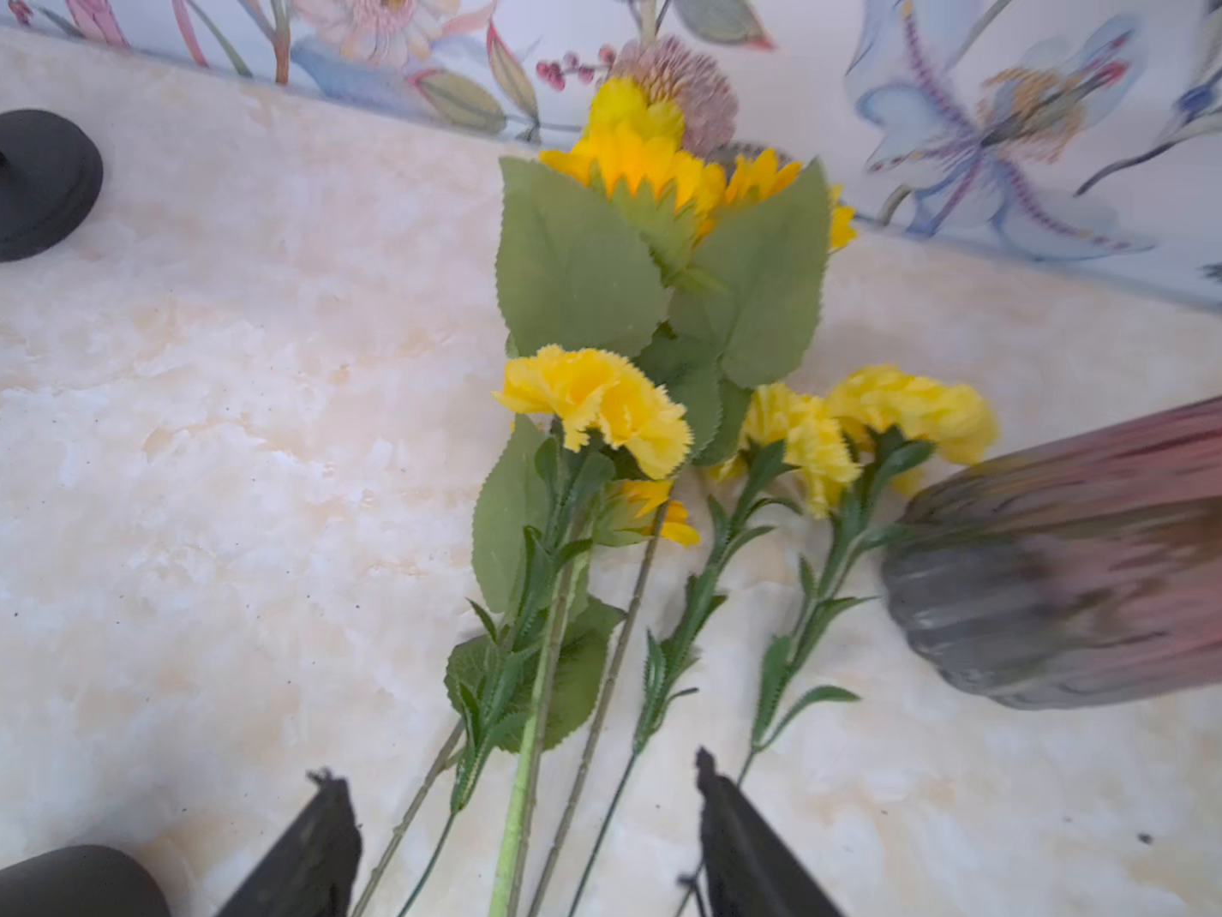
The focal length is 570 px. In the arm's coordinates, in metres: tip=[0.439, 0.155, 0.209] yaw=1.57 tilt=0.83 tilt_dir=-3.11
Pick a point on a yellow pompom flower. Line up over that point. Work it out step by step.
Yellow pompom flower: pixel (587, 387)
Spot straight below the gripper: (543, 762)
Offset right in the image ~ 0.016 m
Offset up in the image ~ 0.113 m
Image right, in the arm's axes = (cos(yaw), sin(yaw)) = (cos(1.57), sin(1.57)) = (0.001, 1.000)
Image up, in the arm's axes = (-sin(yaw), cos(yaw)) = (-1.000, 0.001)
Move = offset right * image right + offset up * image up = 0.016 * (0.001, 1.000) + 0.113 * (-1.000, 0.001) = (-0.113, 0.016) m
Goal = tip + move = (0.439, 0.155) + (-0.113, 0.016) = (0.326, 0.171) m
Distance to move = sqrt((-0.113)**2 + 0.016**2) = 0.114 m
Lined up before the move (within 0.02 m)? 0.114 >= 0.02, so no
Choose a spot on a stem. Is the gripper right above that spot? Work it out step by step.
Stem: pixel (439, 765)
Spot straight below the gripper: (543, 762)
Offset right in the image ~ -0.051 m
Offset up in the image ~ -0.002 m
Image right, in the arm's axes = (cos(yaw), sin(yaw)) = (cos(1.57), sin(1.57)) = (0.001, 1.000)
Image up, in the arm's axes = (-sin(yaw), cos(yaw)) = (-1.000, 0.001)
Move = offset right * image right + offset up * image up = -0.051 * (0.001, 1.000) + (-0.002) * (-1.000, 0.001) = (0.002, -0.051) m
Goal = tip + move = (0.439, 0.155) + (0.002, -0.051) = (0.441, 0.104) m
Distance to move = sqrt(0.002**2 + (-0.051)**2) = 0.051 m
Lined up (within 0.02 m)? 0.051 >= 0.02, so no
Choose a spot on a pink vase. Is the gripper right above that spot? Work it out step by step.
Pink vase: pixel (1141, 559)
Spot straight below the gripper: (543, 762)
Offset right in the image ~ 0.201 m
Offset up in the image ~ 0.064 m
Image right, in the arm's axes = (cos(yaw), sin(yaw)) = (cos(1.57), sin(1.57)) = (0.001, 1.000)
Image up, in the arm's axes = (-sin(yaw), cos(yaw)) = (-1.000, 0.001)
Move = offset right * image right + offset up * image up = 0.201 * (0.001, 1.000) + 0.064 * (-1.000, 0.001) = (-0.064, 0.201) m
Goal = tip + move = (0.439, 0.155) + (-0.064, 0.201) = (0.375, 0.356) m
Distance to move = sqrt((-0.064)**2 + 0.201**2) = 0.211 m
Lined up (within 0.02 m)? 0.211 >= 0.02, so no
